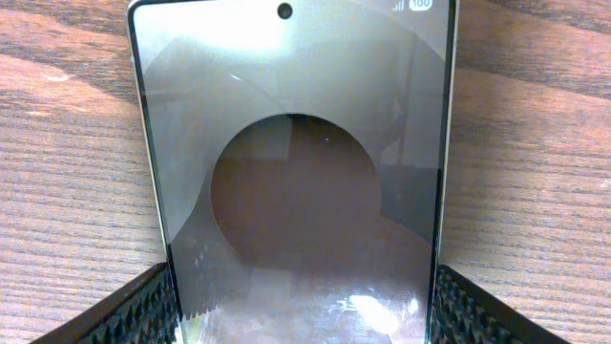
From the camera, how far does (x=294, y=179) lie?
3.47 inches

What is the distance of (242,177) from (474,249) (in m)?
0.074

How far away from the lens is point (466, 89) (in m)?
0.083

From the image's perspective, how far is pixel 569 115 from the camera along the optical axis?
3.29 inches

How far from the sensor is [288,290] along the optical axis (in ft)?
0.321

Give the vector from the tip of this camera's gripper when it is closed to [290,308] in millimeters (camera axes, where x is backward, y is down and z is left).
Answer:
(-4, 10, 5)

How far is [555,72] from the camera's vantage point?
81 millimetres

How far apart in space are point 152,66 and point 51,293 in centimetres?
8.6

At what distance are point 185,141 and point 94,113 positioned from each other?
2.8cm

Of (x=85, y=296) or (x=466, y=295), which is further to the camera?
(x=85, y=296)

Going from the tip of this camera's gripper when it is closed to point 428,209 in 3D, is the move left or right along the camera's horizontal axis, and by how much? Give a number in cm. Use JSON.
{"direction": "right", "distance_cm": 3.6}

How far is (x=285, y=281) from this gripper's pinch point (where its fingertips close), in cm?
0.6

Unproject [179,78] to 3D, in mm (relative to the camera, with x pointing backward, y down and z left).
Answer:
(-80, -24, 33)

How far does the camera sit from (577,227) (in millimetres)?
92

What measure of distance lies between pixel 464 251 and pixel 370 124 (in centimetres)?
5.0

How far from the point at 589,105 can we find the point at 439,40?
1.82 inches

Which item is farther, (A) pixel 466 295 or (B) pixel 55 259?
(B) pixel 55 259

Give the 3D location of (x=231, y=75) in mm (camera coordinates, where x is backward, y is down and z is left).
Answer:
(-79, -25, 20)

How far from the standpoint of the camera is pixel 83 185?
9.3 centimetres

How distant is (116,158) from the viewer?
0.296 feet

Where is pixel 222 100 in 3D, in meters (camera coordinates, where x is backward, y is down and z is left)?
(-0.082, -0.019, 0.022)

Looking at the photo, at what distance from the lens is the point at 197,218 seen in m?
0.092

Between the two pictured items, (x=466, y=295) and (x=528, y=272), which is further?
(x=528, y=272)

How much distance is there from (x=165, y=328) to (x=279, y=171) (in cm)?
5.3
